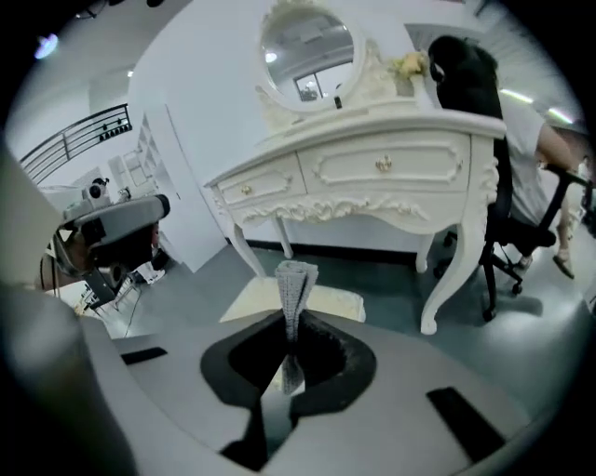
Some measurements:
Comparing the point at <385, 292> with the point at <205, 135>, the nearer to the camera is the point at <385, 292>.
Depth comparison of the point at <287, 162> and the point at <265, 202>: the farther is the point at <265, 202>.
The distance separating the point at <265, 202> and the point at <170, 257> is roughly 96.9 inches.
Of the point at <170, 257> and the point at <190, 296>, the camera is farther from the point at <170, 257>.
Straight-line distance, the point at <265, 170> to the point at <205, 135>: 42.7 inches.
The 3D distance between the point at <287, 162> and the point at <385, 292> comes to 32.1 inches.
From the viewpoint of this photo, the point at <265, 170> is 15.6 inches away.
